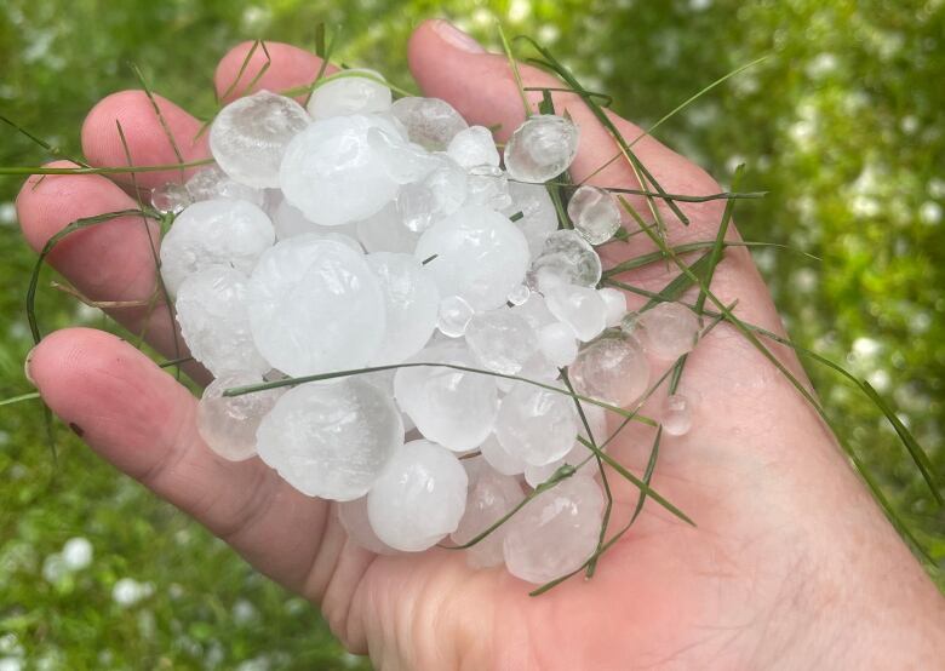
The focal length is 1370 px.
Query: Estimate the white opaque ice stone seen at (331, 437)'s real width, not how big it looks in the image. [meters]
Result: Approx. 0.024 meters.
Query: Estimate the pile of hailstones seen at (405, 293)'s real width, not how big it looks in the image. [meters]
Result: Approx. 0.091 meters.
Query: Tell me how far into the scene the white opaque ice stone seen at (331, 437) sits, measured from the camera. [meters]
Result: Approx. 0.218 meters.
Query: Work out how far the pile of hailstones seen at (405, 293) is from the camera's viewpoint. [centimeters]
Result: Approx. 22.5 centimeters.
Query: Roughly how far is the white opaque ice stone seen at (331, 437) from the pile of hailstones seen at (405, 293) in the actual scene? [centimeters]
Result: Approx. 2.7 centimeters.
